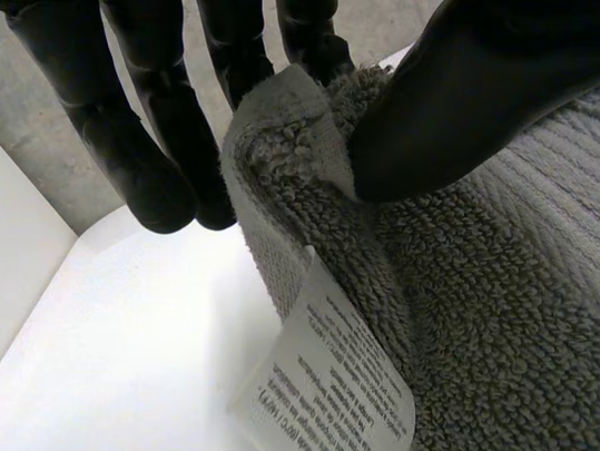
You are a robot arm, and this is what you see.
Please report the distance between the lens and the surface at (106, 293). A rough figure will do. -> 37 centimetres.
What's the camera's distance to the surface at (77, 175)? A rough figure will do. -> 58 centimetres.
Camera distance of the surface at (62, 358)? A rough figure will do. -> 31 centimetres.
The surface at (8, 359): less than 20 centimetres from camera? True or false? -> False.
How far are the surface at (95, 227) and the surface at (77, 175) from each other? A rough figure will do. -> 8 centimetres.
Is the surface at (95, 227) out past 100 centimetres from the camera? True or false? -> False.
